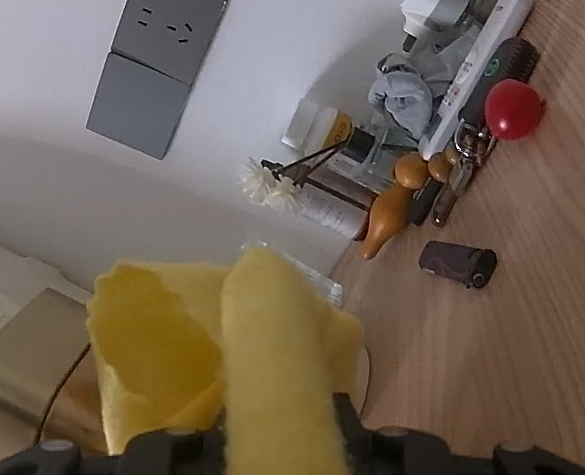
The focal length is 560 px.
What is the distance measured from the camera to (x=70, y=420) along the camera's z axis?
175 millimetres

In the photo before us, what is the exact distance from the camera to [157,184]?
58.2 cm

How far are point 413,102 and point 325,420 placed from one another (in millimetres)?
363

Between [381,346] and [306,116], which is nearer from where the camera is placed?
[381,346]

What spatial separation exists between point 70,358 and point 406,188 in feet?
0.98

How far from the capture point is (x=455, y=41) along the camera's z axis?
41.0 centimetres

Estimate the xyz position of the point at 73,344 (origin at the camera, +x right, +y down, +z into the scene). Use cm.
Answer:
(-8.1, 3.9, 19.8)

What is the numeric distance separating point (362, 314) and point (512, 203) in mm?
189

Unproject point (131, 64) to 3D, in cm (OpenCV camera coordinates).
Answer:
(-15.2, -16.6, 51.2)

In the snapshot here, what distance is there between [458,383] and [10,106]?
1.725ft

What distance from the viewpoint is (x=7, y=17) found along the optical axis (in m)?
0.50

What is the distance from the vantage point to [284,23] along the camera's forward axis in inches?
18.90

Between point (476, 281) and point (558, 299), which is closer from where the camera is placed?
point (558, 299)

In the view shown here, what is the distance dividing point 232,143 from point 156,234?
0.14m

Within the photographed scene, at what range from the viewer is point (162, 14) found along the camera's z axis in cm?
48.3

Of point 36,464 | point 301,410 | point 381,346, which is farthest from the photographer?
point 381,346

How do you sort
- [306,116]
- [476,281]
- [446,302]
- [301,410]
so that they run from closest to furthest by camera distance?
[301,410], [476,281], [446,302], [306,116]

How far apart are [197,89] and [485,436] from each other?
1.365ft

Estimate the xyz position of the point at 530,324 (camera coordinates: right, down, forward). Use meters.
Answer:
(0.097, 0.035, 0.217)

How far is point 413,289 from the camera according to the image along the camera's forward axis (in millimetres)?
361

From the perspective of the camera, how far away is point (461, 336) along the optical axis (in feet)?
0.89

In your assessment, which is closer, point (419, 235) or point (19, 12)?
point (419, 235)

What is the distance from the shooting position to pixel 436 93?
1.378 feet
